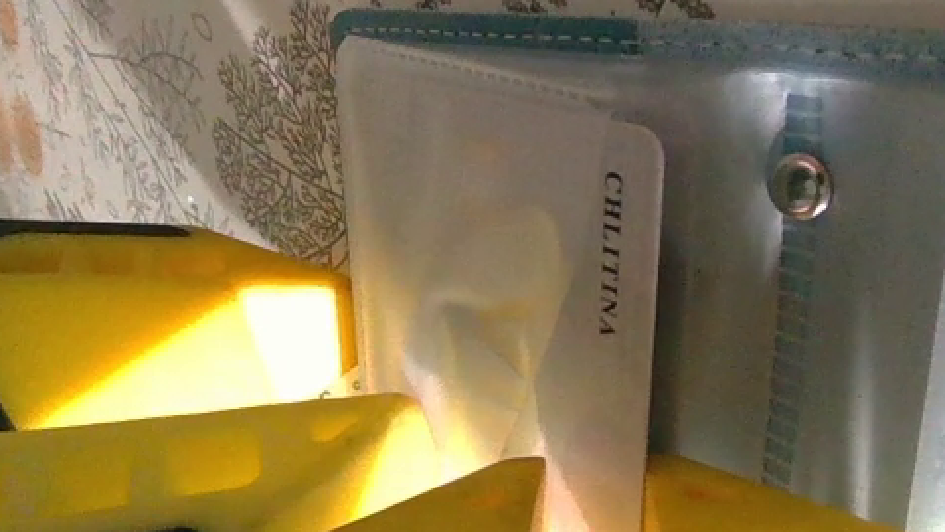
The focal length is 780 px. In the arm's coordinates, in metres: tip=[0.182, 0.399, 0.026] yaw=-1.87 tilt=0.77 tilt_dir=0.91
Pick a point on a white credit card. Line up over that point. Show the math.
White credit card: at (609, 281)
Spot straight below the gripper: (607, 487)
Offset right in the picture ≈ 0.000 m
Offset up in the picture ≈ 0.026 m
Picture right, in the arm's axes = (cos(yaw), sin(yaw)) = (cos(-1.87), sin(-1.87)) = (-0.295, -0.956)
Picture up, in the arm's axes = (-sin(yaw), cos(yaw)) = (0.956, -0.295)
Move = offset right × picture right + offset up × picture up = 0.000 × (-0.295, -0.956) + 0.026 × (0.956, -0.295) = (0.025, -0.008) m
Target = tip + move = (0.182, 0.399) + (0.025, -0.008) = (0.207, 0.391) m
Distance to move = √(0.025² + (-0.008)²) = 0.026 m
Lined up already (within 0.02 m)? 0.026 ≥ 0.02, so no
